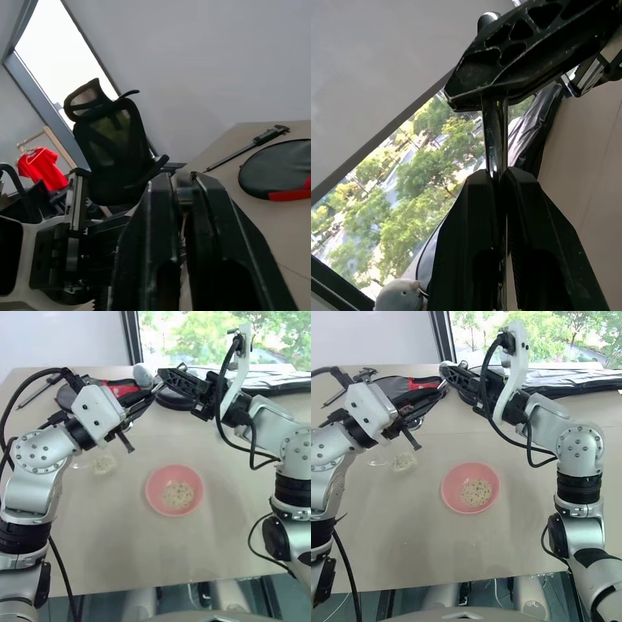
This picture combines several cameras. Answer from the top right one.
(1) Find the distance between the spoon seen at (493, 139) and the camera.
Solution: About 9.6 cm from the camera.
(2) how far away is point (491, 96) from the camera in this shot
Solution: I'd say 9.2 cm.
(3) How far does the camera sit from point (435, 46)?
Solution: Approximately 88.4 cm.
